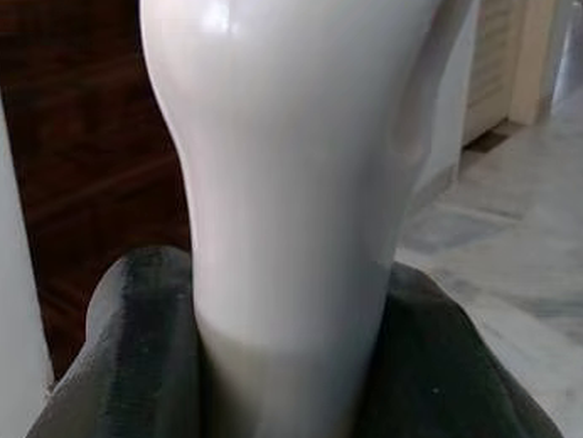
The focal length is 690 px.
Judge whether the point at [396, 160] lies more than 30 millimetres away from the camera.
yes

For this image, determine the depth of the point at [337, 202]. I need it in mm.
61

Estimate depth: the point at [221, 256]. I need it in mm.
66

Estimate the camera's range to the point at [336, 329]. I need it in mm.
68

